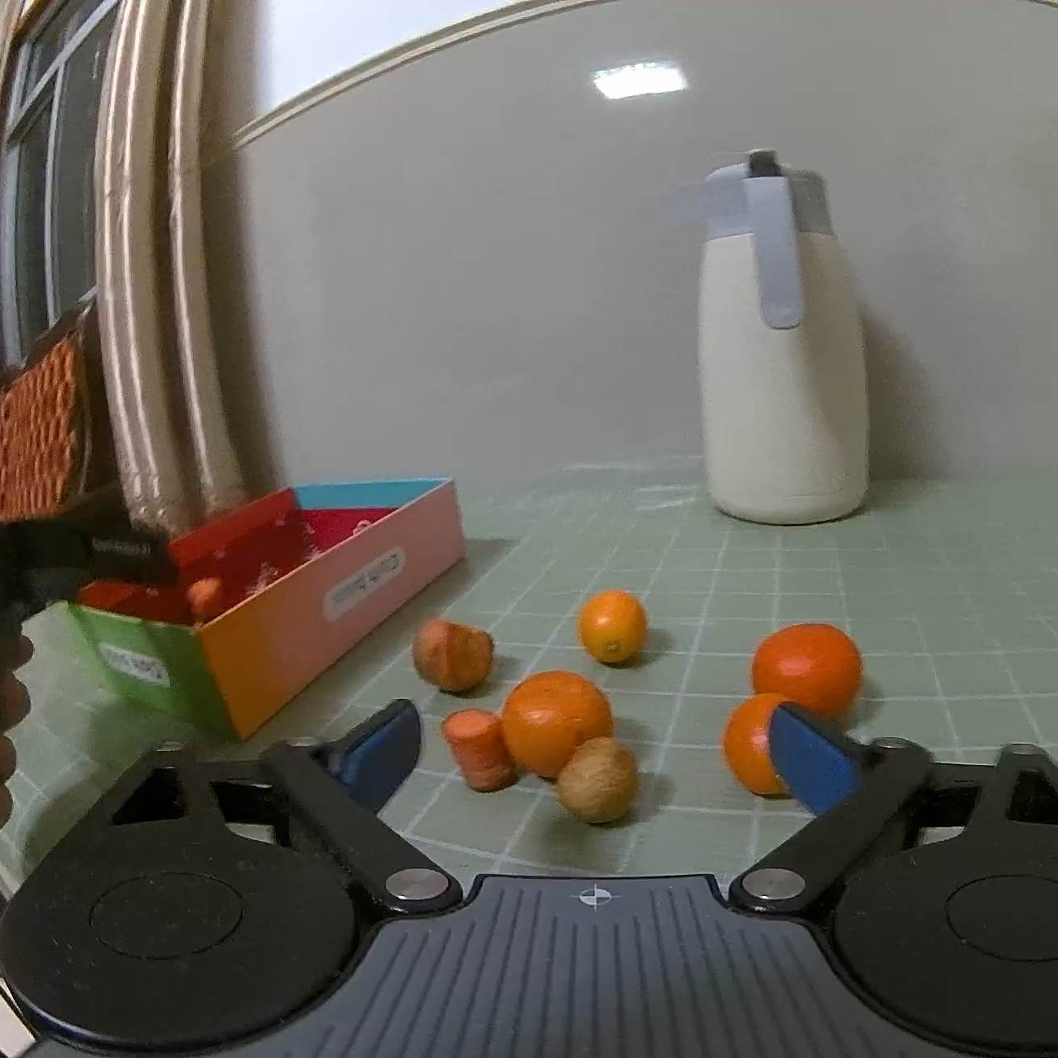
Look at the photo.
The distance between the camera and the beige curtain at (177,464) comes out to 66.4 cm.
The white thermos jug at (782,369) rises 24.3 cm from the table.
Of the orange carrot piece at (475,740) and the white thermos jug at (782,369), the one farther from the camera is the white thermos jug.
